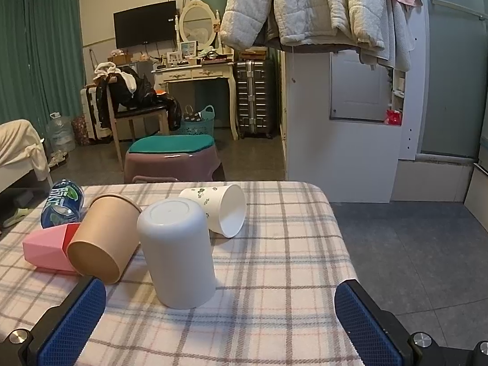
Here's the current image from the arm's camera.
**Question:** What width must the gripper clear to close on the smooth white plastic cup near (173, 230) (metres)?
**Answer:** My estimate is 0.066 metres.

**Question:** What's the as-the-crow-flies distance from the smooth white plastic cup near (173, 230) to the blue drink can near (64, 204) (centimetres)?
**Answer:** About 25.2 centimetres apart.

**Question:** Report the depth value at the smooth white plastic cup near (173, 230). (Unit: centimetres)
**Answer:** Around 24.0 centimetres.

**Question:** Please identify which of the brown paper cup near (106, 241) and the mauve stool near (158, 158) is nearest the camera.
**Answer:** Closer: the brown paper cup

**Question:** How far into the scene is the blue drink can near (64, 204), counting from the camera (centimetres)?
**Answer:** It's about 38.4 centimetres away.

